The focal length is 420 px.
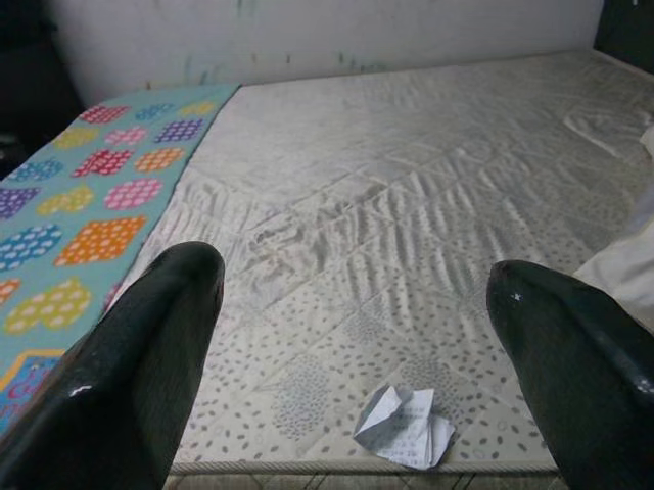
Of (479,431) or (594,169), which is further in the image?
(594,169)

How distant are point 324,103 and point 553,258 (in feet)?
2.757

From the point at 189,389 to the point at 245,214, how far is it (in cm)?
73.2

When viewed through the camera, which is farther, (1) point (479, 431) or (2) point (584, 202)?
(2) point (584, 202)

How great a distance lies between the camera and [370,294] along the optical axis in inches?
23.19

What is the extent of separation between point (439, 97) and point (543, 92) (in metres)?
0.276

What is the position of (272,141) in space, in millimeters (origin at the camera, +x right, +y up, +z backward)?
(-148, 268, -1057)

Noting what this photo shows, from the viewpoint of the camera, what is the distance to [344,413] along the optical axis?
0.452 m

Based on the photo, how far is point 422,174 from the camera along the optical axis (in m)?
0.845

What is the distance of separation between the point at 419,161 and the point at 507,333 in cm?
83.3

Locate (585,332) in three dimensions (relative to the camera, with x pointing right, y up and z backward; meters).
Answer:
(0.042, -0.014, -0.067)

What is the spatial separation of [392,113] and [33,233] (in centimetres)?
88.8

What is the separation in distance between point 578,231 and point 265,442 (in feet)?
1.849

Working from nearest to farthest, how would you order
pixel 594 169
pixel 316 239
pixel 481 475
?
pixel 481 475
pixel 316 239
pixel 594 169

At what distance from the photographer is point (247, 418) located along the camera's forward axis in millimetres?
463

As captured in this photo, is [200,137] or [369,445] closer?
[369,445]

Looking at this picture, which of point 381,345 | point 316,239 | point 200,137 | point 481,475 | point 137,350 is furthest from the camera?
point 200,137

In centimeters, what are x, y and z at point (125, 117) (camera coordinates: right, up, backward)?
(-64.1, 40.2, -128.5)

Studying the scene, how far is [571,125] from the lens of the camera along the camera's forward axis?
0.956 metres

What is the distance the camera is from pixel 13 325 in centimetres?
63.0

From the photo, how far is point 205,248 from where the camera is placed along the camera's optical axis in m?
0.095

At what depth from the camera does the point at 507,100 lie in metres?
1.109

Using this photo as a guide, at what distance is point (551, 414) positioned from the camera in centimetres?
7.6
